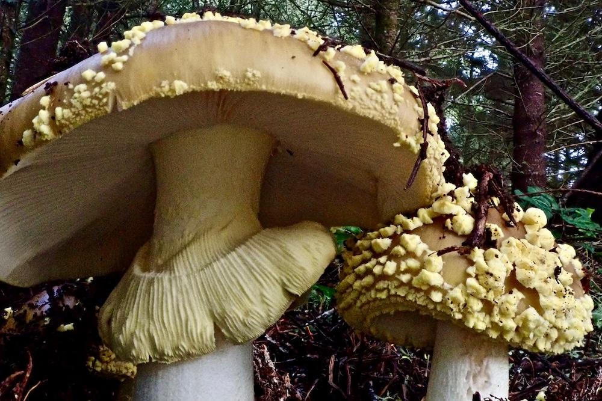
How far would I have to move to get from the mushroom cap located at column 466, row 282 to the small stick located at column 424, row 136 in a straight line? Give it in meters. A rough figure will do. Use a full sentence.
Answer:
The distance from the mushroom cap located at column 466, row 282 to the small stick located at column 424, row 136 is 0.05 meters.
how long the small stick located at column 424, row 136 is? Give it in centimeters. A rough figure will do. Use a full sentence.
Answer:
Lengthwise, the small stick located at column 424, row 136 comes in at around 4 centimeters.
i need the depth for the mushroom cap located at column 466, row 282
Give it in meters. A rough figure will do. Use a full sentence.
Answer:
Measured from the camera, the mushroom cap located at column 466, row 282 is 0.27 meters away.
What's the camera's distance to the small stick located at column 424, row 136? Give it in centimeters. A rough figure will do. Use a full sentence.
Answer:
Relative to the camera, the small stick located at column 424, row 136 sits at a depth of 27 centimeters.
